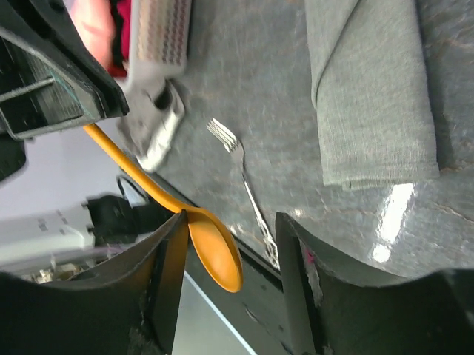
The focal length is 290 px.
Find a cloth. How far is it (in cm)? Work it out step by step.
Location: (371, 101)
Endpoints: (312, 97), (425, 82)
Apparent size = √((425 − 312)² + (97 − 82)²) = 114 px
Real size ≈ 9.0 cm
Distance = focal length × real size ÷ apparent size = 290 × 9.0 ÷ 114 = 22.9 cm
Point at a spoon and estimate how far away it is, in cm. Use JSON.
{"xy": [215, 244], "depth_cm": 14.8}
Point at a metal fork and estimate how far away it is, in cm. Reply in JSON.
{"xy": [221, 132], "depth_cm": 41.7}
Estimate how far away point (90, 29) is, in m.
0.441
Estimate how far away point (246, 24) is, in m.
0.355
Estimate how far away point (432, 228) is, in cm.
21.6
